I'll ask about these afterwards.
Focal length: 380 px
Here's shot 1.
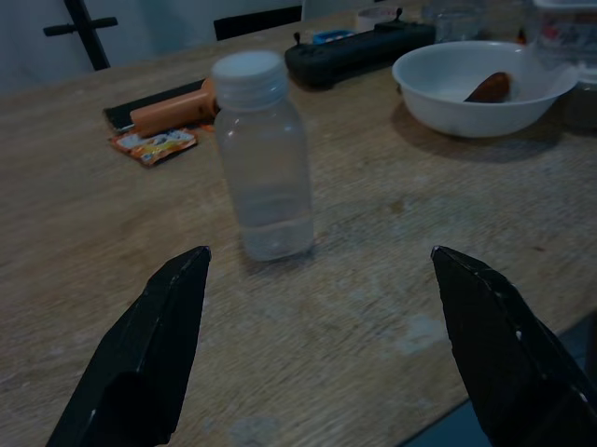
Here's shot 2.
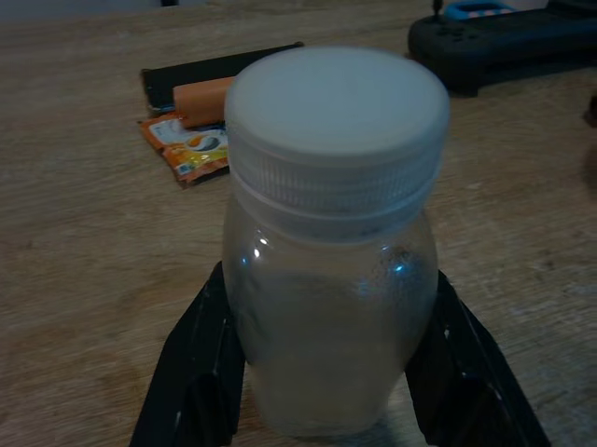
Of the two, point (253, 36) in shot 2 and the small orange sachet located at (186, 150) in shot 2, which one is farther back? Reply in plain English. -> Seen from the camera, of point (253, 36) in shot 2 and the small orange sachet located at (186, 150) in shot 2 the further one is point (253, 36) in shot 2.
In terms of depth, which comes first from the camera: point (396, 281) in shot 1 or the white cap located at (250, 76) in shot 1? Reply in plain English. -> Checking point (396, 281) in shot 1 against the white cap located at (250, 76) in shot 1, the one with less depth is the white cap located at (250, 76) in shot 1.
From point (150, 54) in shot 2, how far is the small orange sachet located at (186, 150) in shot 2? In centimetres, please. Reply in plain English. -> A string stretched from point (150, 54) in shot 2 to the small orange sachet located at (186, 150) in shot 2 would measure 19.5 cm.
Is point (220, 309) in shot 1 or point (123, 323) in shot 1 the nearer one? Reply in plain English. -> Of the two, point (220, 309) in shot 1 and point (123, 323) in shot 1, the one nearest the camera is point (123, 323) in shot 1.
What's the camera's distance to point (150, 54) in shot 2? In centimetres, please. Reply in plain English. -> From the lens, point (150, 54) in shot 2 is about 38.9 cm away.
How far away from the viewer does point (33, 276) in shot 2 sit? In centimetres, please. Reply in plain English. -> Point (33, 276) in shot 2 has a depth from the camera of 19.5 cm.
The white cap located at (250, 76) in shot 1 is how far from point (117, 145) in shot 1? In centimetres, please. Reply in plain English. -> The actual distance between point (117, 145) in shot 1 and the white cap located at (250, 76) in shot 1 is close to 29.3 cm.
